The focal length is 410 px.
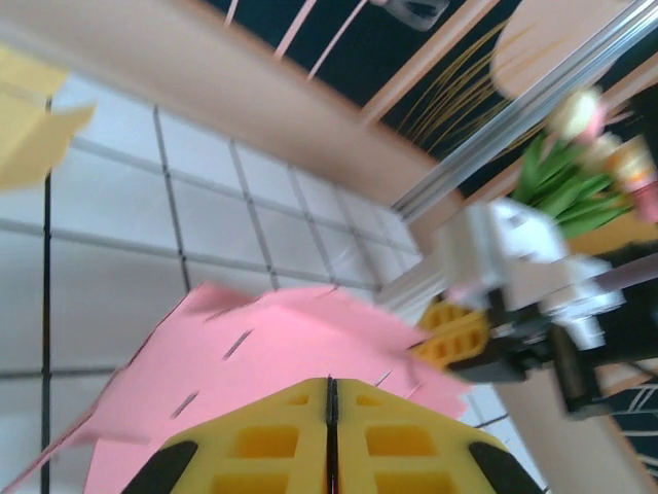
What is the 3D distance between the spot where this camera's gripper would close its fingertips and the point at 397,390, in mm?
217

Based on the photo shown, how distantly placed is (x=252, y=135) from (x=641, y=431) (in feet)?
2.185

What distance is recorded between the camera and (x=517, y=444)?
572 mm

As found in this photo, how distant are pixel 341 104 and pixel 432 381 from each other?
428 millimetres

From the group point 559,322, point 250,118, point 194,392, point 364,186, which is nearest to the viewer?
point 559,322

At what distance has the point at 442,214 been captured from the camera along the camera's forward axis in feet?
2.641

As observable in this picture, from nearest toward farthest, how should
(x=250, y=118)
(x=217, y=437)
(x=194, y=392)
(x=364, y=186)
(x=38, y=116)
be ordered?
(x=217, y=437)
(x=194, y=392)
(x=38, y=116)
(x=250, y=118)
(x=364, y=186)

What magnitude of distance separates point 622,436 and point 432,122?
21.33 inches

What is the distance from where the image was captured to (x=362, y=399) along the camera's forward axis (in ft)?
0.259

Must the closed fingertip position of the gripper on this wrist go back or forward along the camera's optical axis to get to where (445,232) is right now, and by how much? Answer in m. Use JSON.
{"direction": "forward", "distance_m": 0.095}

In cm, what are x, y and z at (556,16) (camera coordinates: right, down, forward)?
(33.8, -34.1, 59.2)

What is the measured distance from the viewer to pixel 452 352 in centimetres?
23.8

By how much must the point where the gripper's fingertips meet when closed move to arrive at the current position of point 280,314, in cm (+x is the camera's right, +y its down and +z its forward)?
(-2.4, -0.2, 10.6)

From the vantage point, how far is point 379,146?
2.246 feet

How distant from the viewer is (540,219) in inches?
7.40

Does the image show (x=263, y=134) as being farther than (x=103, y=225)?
Yes

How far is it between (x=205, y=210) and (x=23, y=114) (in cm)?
16.0

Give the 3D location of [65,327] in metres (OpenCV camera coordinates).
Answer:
(-0.159, 0.048, 0.245)

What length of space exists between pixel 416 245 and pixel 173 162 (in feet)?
1.734

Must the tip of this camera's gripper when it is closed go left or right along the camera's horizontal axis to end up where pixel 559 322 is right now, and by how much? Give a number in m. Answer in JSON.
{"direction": "right", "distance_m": 0.106}

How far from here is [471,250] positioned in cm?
17.1

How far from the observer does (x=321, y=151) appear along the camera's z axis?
0.643m

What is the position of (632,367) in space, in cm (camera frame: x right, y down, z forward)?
(43.0, 16.7, 56.6)

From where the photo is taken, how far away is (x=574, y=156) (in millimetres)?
386

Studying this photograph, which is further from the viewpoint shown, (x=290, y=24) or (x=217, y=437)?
(x=290, y=24)

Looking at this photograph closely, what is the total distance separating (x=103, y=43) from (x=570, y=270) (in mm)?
460
